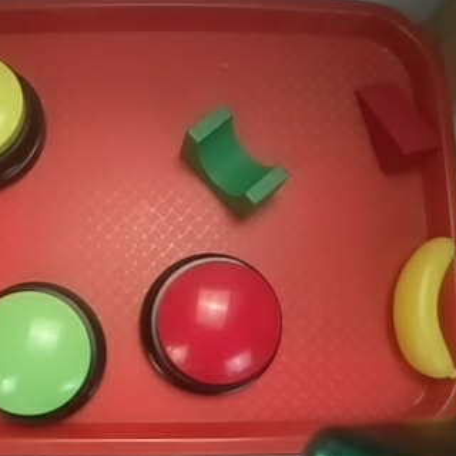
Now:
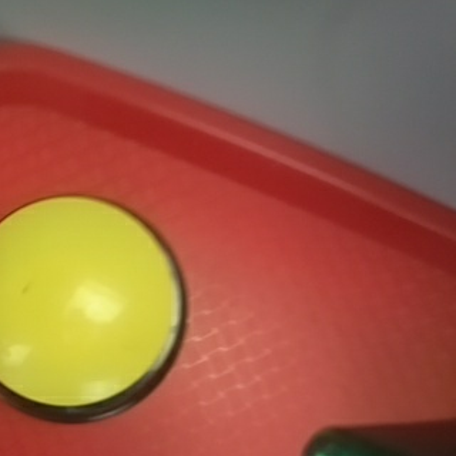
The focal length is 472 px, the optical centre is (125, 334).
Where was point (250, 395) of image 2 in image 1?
[99, 140]
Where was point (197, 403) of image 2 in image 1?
[70, 156]
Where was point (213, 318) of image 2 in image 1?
[61, 107]
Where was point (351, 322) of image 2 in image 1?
[143, 80]
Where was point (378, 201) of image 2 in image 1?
[126, 7]
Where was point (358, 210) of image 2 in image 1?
[119, 17]
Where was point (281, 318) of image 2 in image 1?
[101, 93]
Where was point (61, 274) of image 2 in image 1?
out of view
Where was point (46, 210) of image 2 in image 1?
out of view
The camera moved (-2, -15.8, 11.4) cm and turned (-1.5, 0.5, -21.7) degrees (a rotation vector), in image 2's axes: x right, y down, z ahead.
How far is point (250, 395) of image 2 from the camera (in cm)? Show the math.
Match in image 1: (99, 140)
Lens distortion: small
Without the rotation = (99, 140) rotated by (1.5, -0.5, 21.7) degrees = (171, 129)
Shift in y = 129 − 395 = -266 px
Pixels from centre = 129 − 334 = -205 px
Depth = (focal length × move down − pixels from centre × move ahead) ÷ shift = (472 × (-15.8) − (-205) × 11.4) ÷ (-266) = (-7457.6 − (-2337)) ÷ (-266) = -5120.6 ÷ (-266) = 19.3 cm
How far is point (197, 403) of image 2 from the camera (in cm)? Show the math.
Match in image 1: (70, 156)
Lens distortion: small
Without the rotation = (70, 156) rotated by (1.5, -0.5, 21.7) degrees = (138, 133)
Shift in y = 133 − 403 = -270 px
Pixels from centre = 133 − 334 = -201 px
Depth = (focal length × move down − pixels from centre × move ahead) ÷ shift = (472 × (-15.8) − (-201) × 11.4) ÷ (-270) = (-7457.6 − (-2291.4)) ÷ (-270) = -5166.2 ÷ (-270) = 19.1 cm
